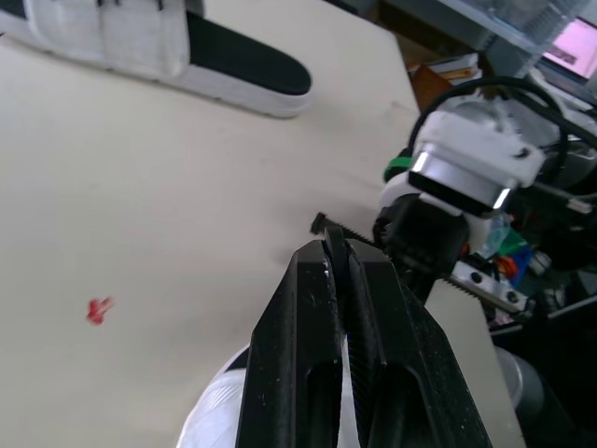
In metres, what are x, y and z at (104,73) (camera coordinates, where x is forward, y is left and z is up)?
(0.270, 0.145, 0.112)

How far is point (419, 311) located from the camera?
7.0 centimetres

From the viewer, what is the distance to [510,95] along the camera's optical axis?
0.210 metres

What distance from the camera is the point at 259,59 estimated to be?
1.079 ft

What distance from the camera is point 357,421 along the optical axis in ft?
0.226

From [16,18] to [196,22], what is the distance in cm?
13.0

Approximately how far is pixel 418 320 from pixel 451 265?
0.130 meters

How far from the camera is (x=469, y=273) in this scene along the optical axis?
19.2 centimetres

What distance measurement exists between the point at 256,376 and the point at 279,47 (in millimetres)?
406

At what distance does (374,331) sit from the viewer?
6.3 cm

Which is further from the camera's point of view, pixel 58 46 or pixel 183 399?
pixel 58 46

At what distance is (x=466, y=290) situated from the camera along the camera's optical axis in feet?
0.639

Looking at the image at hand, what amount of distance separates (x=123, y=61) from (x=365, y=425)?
0.288 metres

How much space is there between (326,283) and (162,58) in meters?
0.261

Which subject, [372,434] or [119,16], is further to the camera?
[119,16]

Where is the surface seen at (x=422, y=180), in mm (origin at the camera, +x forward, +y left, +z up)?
(177, -59, 21)

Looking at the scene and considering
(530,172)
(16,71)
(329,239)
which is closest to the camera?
(329,239)

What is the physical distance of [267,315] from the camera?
0.071 meters

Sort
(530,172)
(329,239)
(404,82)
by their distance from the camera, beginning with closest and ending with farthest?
(329,239), (530,172), (404,82)

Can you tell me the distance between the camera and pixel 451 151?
15.9cm

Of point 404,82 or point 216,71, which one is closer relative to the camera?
point 216,71

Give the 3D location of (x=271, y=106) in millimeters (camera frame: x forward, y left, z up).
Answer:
(322, 24, 103)

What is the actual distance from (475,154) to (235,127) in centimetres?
19.6
